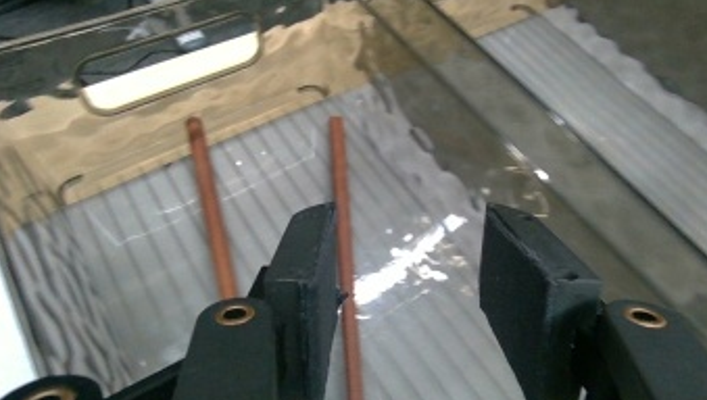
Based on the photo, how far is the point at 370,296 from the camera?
0.202 metres

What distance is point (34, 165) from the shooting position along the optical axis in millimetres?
203

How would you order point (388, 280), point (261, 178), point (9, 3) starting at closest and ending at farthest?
point (388, 280), point (261, 178), point (9, 3)

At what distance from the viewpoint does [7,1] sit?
1248mm

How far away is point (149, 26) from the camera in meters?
0.187

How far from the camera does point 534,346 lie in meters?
0.076

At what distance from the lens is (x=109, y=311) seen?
19.3 centimetres

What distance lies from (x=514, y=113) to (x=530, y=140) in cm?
1.3

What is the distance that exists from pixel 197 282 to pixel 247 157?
0.231 ft

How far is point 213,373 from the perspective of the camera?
0.189 feet

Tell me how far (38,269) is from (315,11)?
0.538ft

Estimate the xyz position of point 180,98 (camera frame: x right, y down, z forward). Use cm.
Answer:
(-8.4, -4.9, 22.6)

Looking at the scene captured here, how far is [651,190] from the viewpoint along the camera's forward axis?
0.808 ft

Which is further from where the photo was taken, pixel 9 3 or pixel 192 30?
pixel 9 3

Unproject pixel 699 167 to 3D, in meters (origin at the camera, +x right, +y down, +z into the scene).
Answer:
(0.204, -0.019, 0.257)

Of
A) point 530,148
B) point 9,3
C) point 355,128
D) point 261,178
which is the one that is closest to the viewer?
point 530,148

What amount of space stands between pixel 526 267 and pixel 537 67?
254 millimetres

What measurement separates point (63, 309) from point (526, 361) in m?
0.137

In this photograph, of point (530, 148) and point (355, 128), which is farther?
point (355, 128)

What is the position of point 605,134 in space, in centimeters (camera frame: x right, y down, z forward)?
(15.3, -4.0, 26.7)

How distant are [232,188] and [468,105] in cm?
12.2

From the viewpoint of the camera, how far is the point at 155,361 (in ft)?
0.600

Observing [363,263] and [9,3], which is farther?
[9,3]
